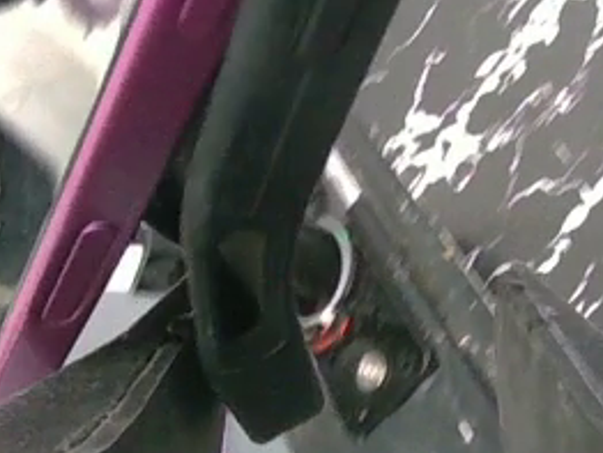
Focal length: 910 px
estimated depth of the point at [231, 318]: 3.9 inches
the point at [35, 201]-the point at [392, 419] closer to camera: the point at [35, 201]
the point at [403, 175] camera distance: 21.2 inches
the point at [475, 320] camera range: 18.7 inches
